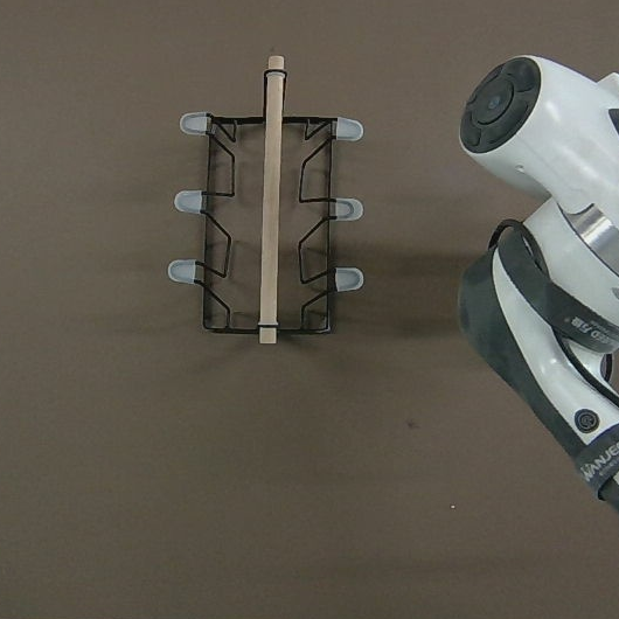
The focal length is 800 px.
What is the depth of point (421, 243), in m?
0.851
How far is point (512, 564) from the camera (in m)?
0.815
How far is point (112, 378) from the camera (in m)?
0.841
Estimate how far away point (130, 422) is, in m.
0.837
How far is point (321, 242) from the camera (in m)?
0.853
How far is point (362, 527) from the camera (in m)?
0.820
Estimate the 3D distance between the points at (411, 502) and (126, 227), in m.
0.412
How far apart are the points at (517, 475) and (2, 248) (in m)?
0.590
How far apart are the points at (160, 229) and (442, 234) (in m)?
0.300
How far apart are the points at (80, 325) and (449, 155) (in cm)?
43.7
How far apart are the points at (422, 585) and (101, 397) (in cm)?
38.1
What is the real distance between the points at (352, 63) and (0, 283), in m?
0.447
